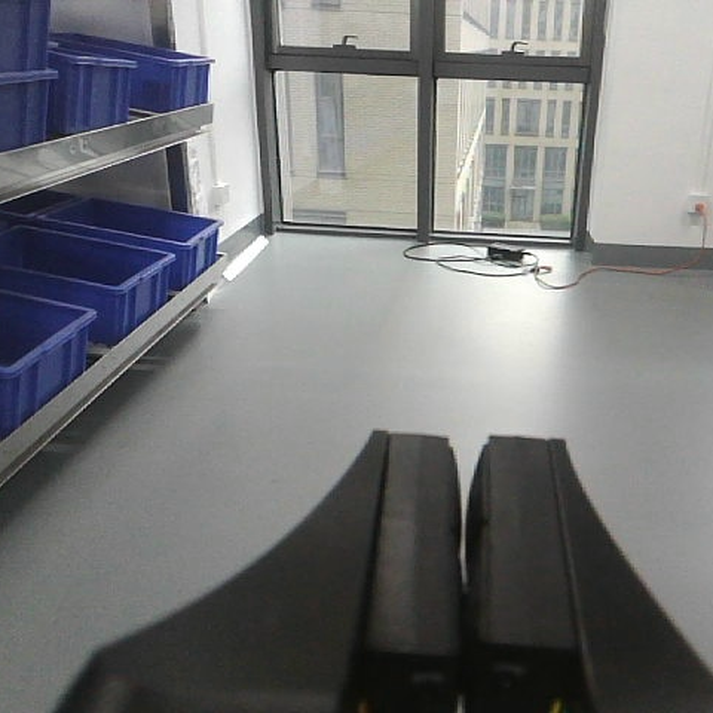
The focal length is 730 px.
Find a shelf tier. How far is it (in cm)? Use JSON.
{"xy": [27, 170], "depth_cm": 150.3}
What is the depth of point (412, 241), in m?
3.90
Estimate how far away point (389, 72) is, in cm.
368.9
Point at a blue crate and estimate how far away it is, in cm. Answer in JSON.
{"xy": [34, 379], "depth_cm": 151.2}
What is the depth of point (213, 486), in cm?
171.3
